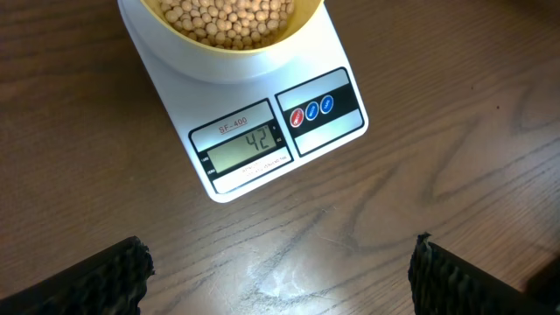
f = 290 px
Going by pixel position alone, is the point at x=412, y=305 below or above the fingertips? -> below
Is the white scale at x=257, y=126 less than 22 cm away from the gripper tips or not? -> yep
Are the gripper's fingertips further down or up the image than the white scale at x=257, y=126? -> down
